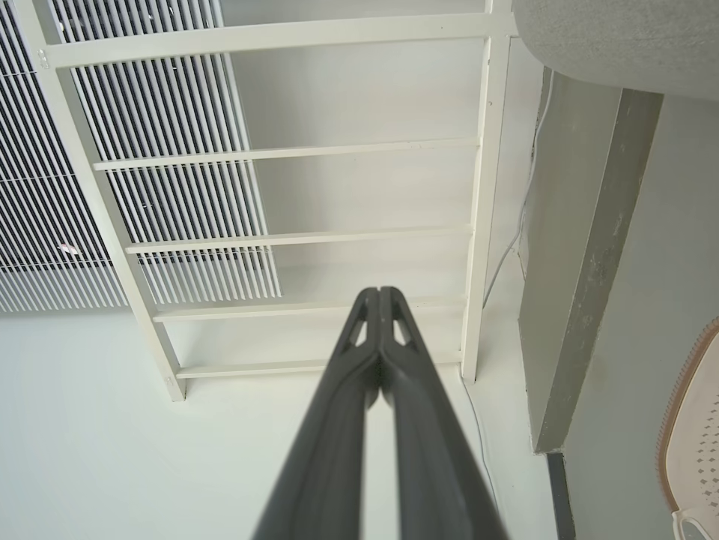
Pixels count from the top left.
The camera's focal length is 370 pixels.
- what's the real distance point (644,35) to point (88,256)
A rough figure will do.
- 130 cm
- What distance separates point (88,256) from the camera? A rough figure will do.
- 107 cm
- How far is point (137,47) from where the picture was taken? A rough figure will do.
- 67 cm
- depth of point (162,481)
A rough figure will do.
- 101 cm
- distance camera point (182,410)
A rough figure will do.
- 107 cm
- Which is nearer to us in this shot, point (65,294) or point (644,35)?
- point (644,35)
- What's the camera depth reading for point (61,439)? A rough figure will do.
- 106 cm
